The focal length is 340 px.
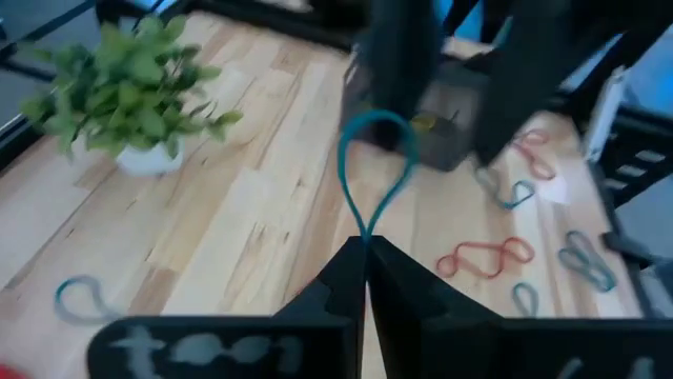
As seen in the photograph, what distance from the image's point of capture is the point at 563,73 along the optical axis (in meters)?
0.099

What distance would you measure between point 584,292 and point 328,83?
0.455m

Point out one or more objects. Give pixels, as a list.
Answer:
- teal band [373,170]

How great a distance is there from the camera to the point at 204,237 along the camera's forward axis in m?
0.354

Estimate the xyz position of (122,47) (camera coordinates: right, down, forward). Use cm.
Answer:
(-17.0, -11.4, 26.5)

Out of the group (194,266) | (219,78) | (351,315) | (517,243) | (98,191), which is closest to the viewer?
(351,315)

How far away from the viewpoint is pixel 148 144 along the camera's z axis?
29.7cm

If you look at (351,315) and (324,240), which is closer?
(351,315)

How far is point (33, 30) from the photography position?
5.869 feet

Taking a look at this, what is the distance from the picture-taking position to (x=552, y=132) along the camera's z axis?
1.948ft

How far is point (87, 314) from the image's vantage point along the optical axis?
0.951 ft

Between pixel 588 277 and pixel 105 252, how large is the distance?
0.537 metres

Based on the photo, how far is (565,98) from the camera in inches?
25.01

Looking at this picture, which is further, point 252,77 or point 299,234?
point 252,77

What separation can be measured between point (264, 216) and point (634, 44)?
0.616 metres

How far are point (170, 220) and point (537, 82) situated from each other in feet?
1.175

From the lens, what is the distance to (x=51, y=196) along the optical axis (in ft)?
1.148

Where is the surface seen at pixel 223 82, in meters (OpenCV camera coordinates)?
(-0.174, -0.167, 0.514)
